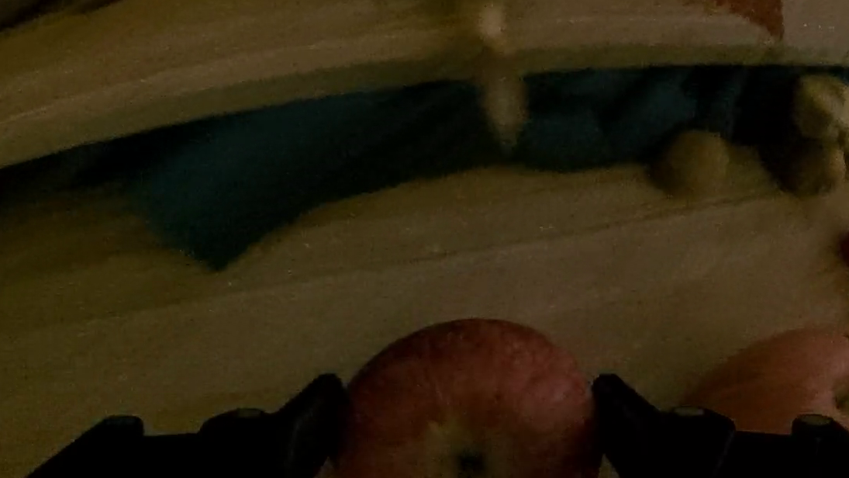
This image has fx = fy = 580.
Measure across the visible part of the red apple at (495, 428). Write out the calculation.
Actual span ≈ 5.6 cm
Edges: (343, 428), (595, 428)
Apparent span = 595 − 343 = 252 px
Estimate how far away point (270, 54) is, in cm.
15.2
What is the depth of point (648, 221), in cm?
22.0
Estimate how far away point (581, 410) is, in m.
0.122
